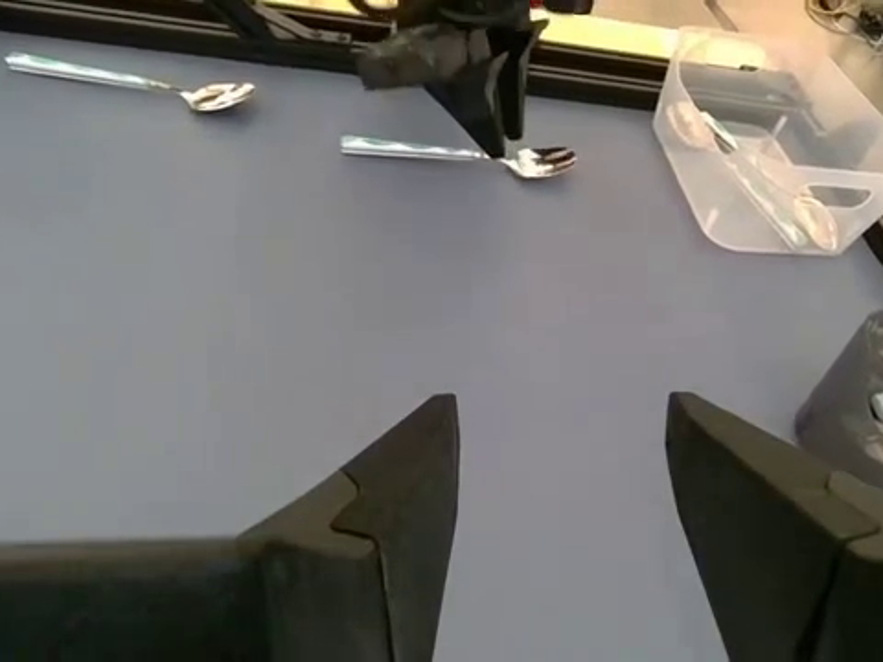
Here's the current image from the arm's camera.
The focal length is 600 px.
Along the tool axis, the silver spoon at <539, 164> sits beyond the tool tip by 38.1 cm.
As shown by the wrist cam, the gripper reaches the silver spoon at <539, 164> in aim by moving up.
